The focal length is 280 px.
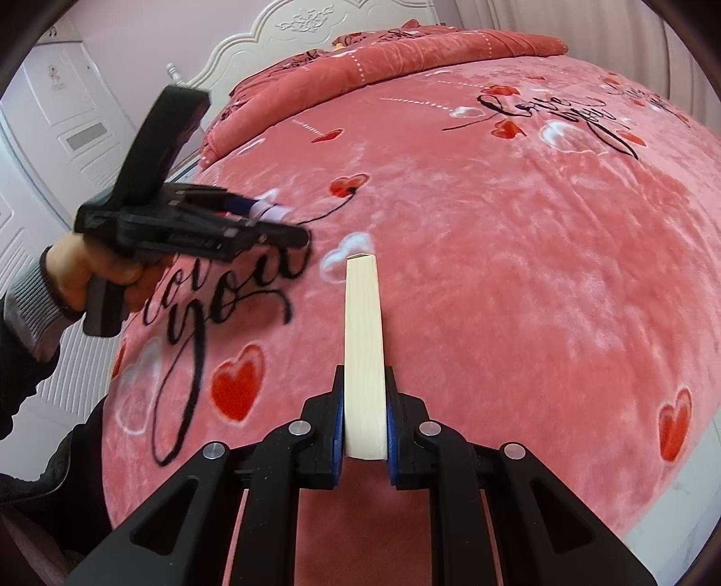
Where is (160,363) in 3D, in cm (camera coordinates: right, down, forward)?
(-19.3, 5.6, 21.7)

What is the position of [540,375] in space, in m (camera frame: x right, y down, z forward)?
(0.092, 0.036, 0.117)

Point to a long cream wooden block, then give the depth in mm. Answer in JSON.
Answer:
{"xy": [362, 352], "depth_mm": 102}

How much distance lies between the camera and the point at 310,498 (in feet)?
0.385

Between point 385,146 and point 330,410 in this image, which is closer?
point 330,410

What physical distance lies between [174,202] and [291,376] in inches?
5.68

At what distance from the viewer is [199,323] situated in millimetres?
231

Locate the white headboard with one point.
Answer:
[315, 27]

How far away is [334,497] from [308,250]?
18.7cm

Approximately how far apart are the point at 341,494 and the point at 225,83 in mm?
2060

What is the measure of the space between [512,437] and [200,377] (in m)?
0.216

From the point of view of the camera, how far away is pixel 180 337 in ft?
0.751

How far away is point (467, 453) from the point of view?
0.216ft

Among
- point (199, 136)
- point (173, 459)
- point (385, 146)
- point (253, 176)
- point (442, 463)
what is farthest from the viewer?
point (199, 136)

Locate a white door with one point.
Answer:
(59, 112)

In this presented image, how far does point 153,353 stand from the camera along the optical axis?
229 millimetres

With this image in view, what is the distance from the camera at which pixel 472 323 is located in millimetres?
145

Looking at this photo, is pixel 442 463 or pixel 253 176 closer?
pixel 442 463

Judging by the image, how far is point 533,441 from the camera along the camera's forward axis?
0.102 metres

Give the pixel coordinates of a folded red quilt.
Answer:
(383, 54)

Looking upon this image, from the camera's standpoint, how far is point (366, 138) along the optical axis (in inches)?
13.82
